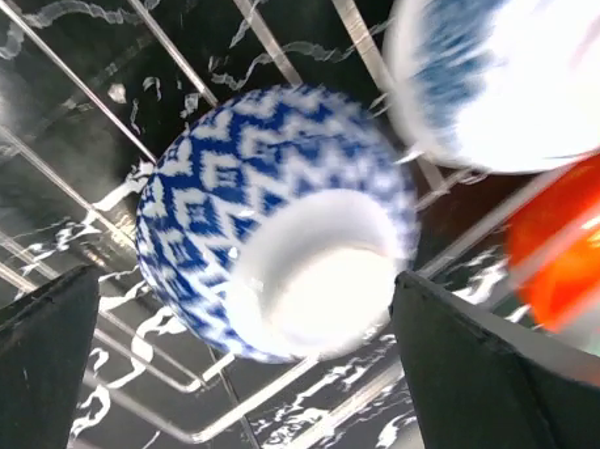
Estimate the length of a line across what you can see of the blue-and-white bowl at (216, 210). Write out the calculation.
Real size ≈ 10.3 cm
Opposite edges: (277, 85), (277, 361)
Size in the image = 361 − 85 = 276 px
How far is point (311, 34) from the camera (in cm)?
21.3
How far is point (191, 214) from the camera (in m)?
0.17
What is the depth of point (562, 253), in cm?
28.1
